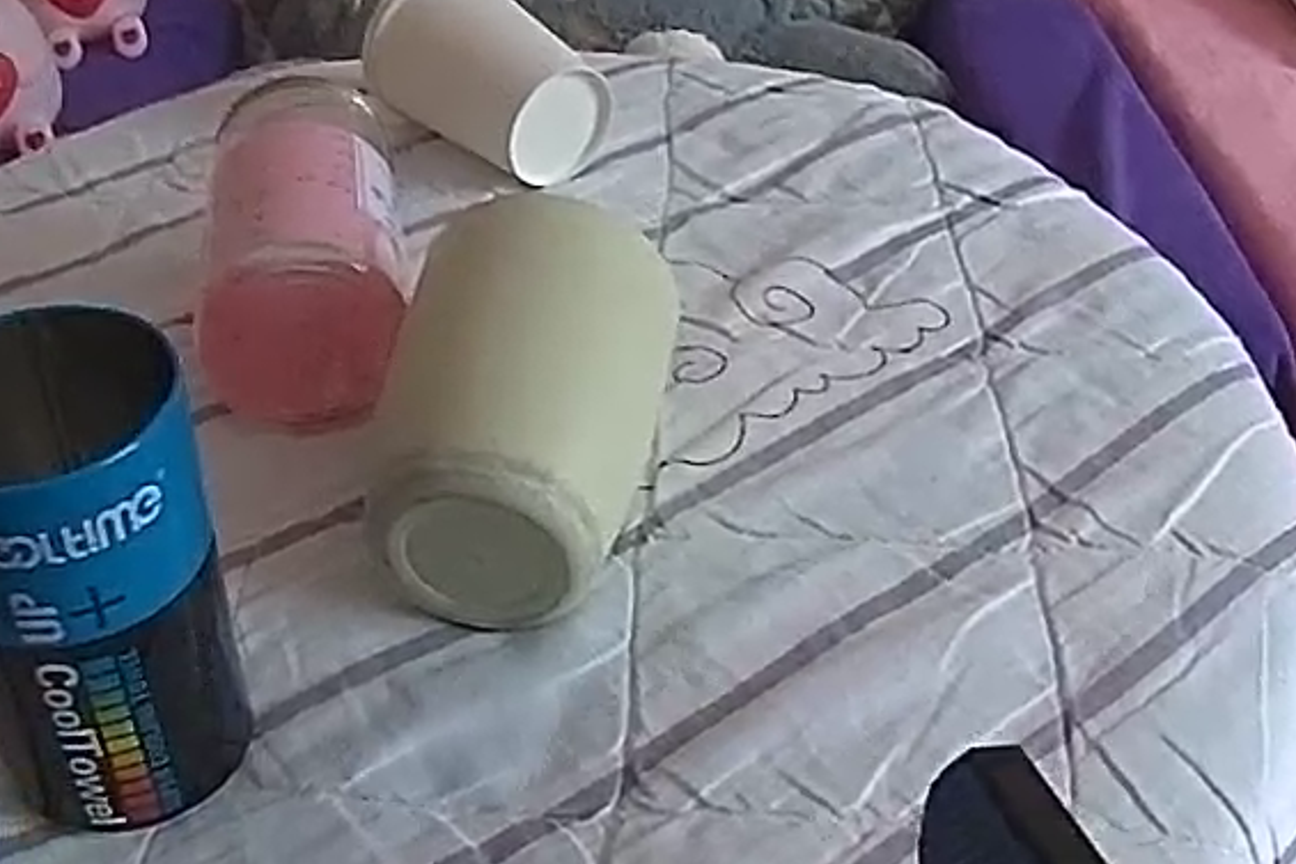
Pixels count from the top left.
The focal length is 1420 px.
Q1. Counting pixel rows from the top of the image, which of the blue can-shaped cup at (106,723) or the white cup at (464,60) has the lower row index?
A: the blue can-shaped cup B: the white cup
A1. B

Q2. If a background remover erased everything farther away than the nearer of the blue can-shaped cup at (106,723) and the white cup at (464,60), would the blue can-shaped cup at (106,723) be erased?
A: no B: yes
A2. A

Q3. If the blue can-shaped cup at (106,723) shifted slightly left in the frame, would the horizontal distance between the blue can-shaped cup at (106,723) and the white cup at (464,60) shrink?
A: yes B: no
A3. B

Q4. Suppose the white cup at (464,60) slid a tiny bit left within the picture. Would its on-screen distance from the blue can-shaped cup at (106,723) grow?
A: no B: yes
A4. A

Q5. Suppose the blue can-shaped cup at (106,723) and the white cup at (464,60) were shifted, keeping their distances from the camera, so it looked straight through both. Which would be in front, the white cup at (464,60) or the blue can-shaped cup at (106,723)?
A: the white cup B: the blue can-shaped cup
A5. B

